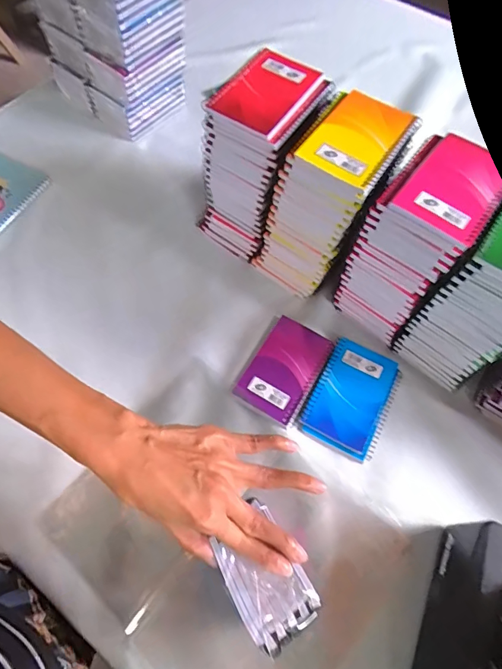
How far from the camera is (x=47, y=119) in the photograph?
29.73 inches

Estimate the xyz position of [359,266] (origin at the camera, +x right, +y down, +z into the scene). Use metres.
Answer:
(0.126, -0.079, 0.485)

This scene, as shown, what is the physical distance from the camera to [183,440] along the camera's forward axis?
319mm

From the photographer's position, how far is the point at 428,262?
0.417 m

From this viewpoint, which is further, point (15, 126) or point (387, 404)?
point (15, 126)

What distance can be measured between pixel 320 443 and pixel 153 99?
63.5cm

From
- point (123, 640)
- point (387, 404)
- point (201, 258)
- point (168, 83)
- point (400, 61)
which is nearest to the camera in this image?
point (123, 640)

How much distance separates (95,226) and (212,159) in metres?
0.239

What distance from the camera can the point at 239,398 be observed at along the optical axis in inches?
20.28

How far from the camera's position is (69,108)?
0.755 meters

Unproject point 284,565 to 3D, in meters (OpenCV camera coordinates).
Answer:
(0.026, 0.178, 0.322)

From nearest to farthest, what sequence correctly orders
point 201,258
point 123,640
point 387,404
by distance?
1. point 123,640
2. point 387,404
3. point 201,258

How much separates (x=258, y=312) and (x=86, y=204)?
0.332 metres

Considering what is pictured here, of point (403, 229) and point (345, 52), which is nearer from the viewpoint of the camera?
point (403, 229)

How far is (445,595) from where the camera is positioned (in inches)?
16.28

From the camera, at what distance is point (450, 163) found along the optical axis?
1.392ft

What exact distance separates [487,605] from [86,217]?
2.271 ft

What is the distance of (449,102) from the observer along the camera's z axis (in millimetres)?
816

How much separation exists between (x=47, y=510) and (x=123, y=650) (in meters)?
0.158

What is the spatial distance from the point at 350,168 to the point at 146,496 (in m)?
0.352

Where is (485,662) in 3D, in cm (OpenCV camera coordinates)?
(19.7, 27.7, 35.2)

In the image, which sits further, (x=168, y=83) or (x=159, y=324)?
(x=168, y=83)

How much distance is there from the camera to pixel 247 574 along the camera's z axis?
319mm
